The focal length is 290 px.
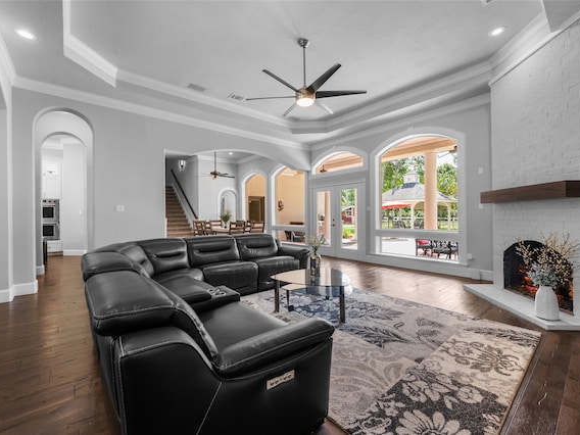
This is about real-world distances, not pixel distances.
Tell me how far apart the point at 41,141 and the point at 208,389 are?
23.9 feet

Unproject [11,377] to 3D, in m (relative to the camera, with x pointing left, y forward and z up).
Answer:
(2.09, 2.24, -1.20)

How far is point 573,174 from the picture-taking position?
123 inches

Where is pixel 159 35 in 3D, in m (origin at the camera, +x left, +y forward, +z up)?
(1.67, 3.76, 2.35)

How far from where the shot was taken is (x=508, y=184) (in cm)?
418

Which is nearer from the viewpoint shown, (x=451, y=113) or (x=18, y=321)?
(x=18, y=321)

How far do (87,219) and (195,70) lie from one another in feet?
16.7

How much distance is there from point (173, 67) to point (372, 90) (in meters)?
3.51

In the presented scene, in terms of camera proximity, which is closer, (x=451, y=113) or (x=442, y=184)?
(x=451, y=113)

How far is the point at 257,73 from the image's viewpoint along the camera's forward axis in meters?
4.73

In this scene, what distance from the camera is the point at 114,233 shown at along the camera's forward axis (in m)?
5.21

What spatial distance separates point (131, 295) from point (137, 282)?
0.88ft

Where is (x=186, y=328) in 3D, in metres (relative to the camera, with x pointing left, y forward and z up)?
(0.44, 1.26, -0.48)

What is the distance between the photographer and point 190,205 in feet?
36.5

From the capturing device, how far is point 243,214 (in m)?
11.8

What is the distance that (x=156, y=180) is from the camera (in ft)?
18.6

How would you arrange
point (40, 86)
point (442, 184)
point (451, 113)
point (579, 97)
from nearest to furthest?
point (579, 97), point (40, 86), point (451, 113), point (442, 184)

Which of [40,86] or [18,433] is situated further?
[40,86]

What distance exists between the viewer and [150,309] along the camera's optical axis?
1.16m

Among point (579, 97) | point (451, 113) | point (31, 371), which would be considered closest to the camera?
point (31, 371)

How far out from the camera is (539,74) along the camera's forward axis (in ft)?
11.7

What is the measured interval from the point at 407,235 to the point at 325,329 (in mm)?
5399

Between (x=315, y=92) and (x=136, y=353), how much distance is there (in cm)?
372
